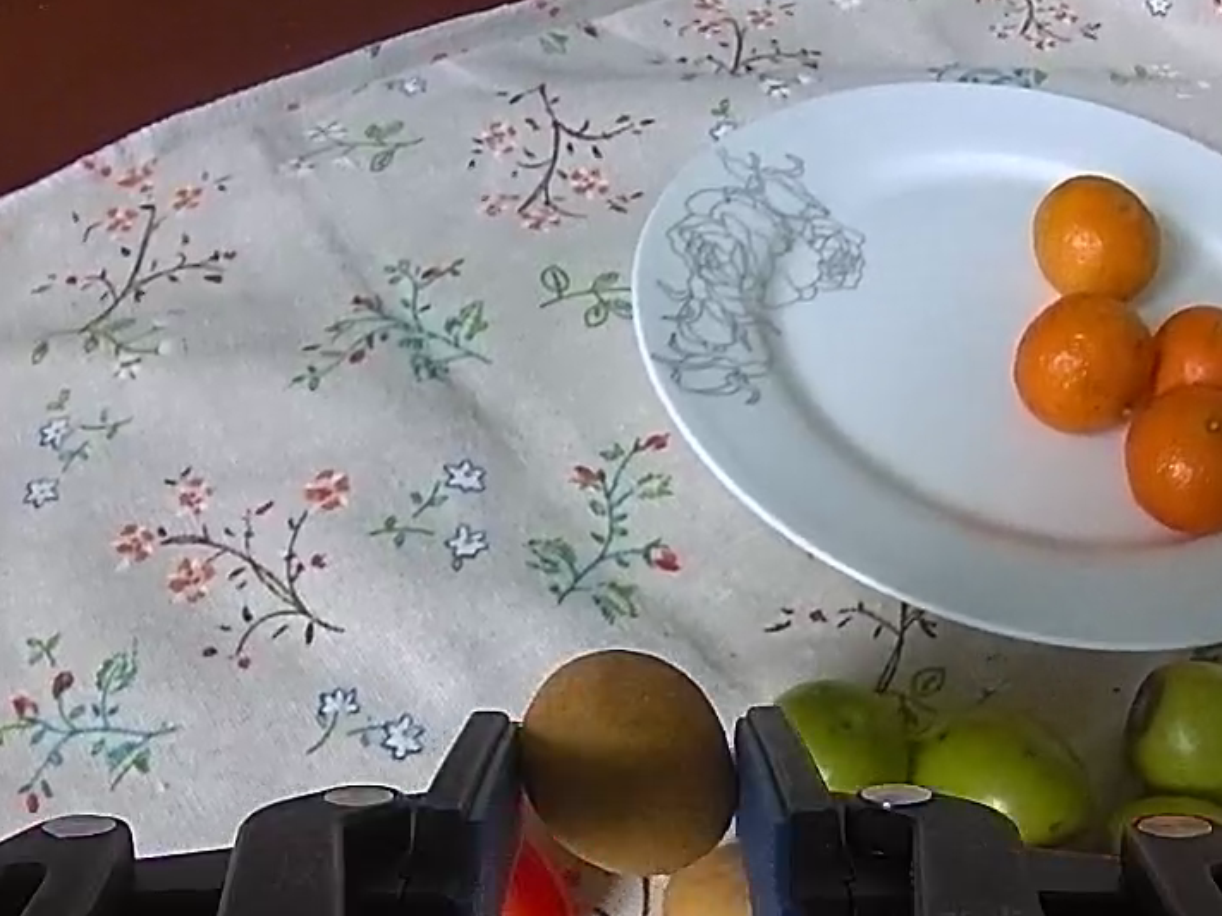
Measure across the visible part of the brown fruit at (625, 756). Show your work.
Physical size ≈ 2.7 cm
Edges: (617, 649), (635, 874)
Size in pixels = √((635 − 617)² + (874 − 649)²) = 226 px
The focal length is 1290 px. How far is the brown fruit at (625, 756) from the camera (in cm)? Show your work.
Depth = focal length × physical size / size in pixels = 1290 × 2.7 / 226 = 15.4 cm
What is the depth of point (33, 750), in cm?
23.2
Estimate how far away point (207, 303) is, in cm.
32.2
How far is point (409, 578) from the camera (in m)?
0.263
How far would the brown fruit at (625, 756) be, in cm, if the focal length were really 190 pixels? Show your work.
Depth = focal length × physical size / size in pixels = 190 × 2.7 / 226 = 2.3 cm
